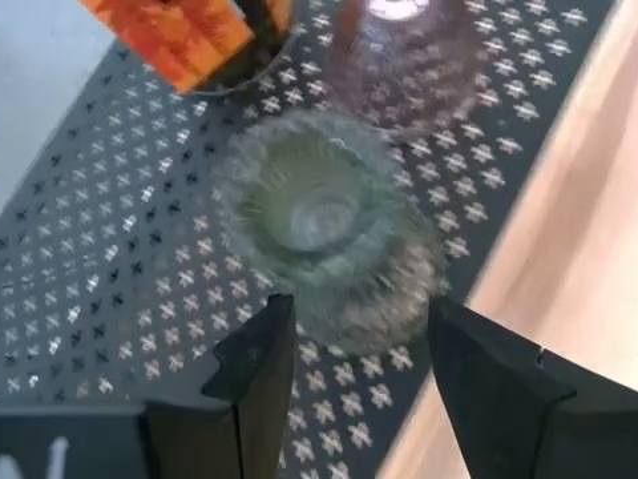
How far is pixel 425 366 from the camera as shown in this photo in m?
0.154

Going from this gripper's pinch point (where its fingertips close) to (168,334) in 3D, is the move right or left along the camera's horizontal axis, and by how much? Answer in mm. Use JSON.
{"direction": "left", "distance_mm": 73}

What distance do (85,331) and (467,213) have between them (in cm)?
16.4

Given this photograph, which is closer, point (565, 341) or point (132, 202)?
point (132, 202)

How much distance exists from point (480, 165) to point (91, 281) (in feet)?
0.559

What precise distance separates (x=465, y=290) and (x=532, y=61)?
0.099 meters

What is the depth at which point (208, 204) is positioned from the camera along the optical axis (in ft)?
0.608

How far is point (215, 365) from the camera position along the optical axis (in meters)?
0.068

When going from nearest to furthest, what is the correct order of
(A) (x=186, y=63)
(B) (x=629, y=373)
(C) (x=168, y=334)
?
(A) (x=186, y=63) < (C) (x=168, y=334) < (B) (x=629, y=373)

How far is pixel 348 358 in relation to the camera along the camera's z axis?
158 millimetres

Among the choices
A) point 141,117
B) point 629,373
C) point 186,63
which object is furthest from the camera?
point 629,373

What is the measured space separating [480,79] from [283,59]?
86mm

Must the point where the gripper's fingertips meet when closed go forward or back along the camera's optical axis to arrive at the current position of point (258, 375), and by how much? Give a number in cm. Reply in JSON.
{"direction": "back", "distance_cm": 4.1}

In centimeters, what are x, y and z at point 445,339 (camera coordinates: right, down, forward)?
(2.7, 2.2, 9.2)

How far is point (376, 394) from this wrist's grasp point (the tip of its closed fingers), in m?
0.058

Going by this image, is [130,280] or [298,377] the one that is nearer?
[298,377]

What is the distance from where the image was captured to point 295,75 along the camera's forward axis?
193mm

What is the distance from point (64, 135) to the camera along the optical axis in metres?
0.209

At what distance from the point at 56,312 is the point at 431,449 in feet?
0.752

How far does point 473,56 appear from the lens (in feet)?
0.572

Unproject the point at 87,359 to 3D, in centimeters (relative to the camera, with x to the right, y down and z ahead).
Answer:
(-9.6, 5.0, 17.8)

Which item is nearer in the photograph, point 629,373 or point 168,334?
point 168,334

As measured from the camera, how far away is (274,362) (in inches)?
3.08

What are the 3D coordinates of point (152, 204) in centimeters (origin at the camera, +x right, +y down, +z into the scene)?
(-7.3, -1.5, 19.1)

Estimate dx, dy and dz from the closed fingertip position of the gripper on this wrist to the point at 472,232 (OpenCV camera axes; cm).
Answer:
(4.6, -2.3, 5.3)

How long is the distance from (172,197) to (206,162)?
0.021 meters

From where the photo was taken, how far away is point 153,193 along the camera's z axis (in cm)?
19.2
